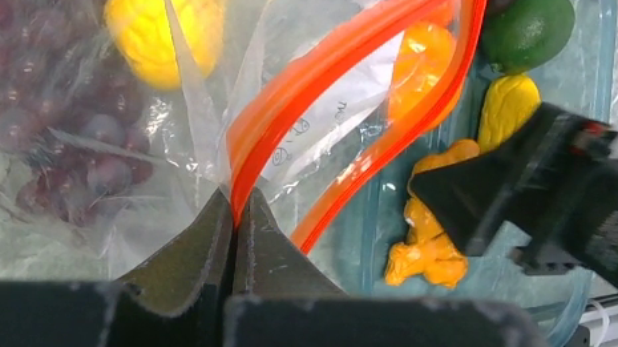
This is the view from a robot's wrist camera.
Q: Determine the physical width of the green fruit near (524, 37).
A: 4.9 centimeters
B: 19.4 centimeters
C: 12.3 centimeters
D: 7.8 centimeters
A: D
